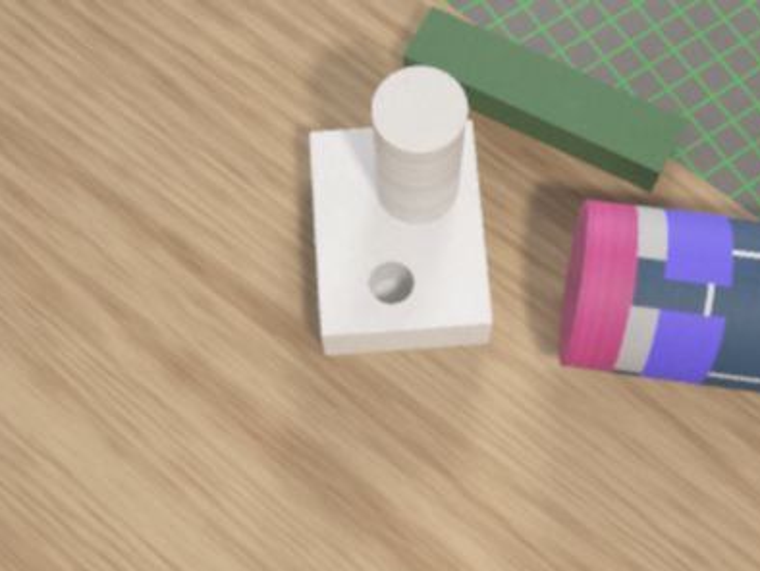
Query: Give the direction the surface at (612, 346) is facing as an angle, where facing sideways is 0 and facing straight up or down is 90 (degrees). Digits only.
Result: 28
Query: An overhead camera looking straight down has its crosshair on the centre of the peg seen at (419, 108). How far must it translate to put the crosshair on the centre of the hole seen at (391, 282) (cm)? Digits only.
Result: 3.5
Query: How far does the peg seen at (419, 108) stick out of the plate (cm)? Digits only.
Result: 5.1
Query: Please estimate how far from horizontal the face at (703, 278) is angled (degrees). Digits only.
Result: 8
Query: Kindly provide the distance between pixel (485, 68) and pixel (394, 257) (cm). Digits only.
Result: 7.8
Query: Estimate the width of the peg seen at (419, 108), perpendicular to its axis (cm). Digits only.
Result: 2.7
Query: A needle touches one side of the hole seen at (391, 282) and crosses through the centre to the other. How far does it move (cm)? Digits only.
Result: 1.5
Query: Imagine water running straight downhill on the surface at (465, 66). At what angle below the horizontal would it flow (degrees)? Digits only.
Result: 0
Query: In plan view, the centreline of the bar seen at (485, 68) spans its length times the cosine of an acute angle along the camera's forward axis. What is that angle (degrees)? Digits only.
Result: 59
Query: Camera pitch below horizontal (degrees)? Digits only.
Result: 70
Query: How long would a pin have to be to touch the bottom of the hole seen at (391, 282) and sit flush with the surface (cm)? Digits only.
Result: 1.6
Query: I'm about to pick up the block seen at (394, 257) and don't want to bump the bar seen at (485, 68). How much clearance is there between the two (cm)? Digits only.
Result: 1.4
